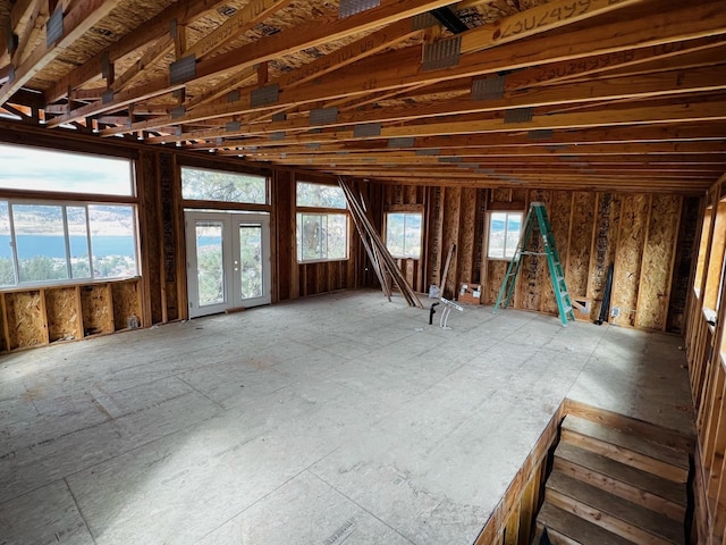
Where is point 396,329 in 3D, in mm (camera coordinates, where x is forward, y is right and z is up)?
(6375, 570, -976)

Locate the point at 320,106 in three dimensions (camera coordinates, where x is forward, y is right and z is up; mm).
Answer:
(3373, -384, 1499)

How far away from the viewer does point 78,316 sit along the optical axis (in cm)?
544

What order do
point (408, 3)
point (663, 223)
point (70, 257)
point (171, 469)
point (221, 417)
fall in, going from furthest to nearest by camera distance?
point (663, 223), point (70, 257), point (221, 417), point (171, 469), point (408, 3)

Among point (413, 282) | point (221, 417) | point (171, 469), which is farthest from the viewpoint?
point (413, 282)

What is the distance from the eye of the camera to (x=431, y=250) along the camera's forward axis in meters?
9.55

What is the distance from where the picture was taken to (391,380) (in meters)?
4.32

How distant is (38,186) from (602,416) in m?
7.32

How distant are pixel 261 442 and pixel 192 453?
1.73ft

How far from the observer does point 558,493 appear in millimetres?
3416

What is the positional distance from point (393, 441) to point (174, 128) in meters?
4.60

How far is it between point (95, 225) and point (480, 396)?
5.79 metres

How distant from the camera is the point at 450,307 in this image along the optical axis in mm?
7879

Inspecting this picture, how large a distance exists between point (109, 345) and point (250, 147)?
3449mm

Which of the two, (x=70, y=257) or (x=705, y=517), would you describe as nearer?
(x=705, y=517)

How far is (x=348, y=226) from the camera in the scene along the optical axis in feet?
32.1

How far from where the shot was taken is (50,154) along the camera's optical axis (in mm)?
5082

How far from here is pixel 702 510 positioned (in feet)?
8.66

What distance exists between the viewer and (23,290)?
16.1ft

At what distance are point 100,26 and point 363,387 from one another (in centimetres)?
377

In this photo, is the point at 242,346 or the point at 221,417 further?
the point at 242,346

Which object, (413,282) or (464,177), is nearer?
(464,177)

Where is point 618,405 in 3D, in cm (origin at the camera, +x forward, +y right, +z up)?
(392, 268, -140)
